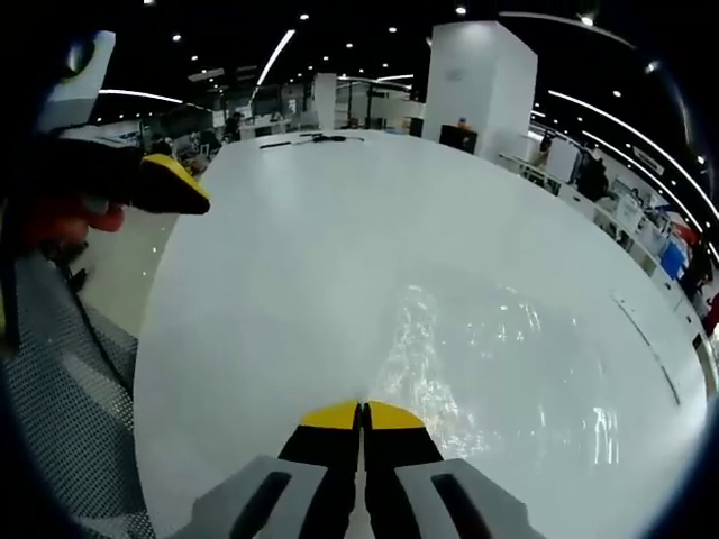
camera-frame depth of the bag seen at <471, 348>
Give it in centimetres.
Looks like 15.6 cm.
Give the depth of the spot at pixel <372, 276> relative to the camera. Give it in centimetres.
Roughly 20.8 cm.
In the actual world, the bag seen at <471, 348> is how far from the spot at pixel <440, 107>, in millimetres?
Close to 2960 mm.
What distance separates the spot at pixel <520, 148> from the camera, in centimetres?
Estimated at 172.1 cm.
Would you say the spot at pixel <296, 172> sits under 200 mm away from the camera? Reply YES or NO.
NO
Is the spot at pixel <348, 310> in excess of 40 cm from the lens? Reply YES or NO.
NO
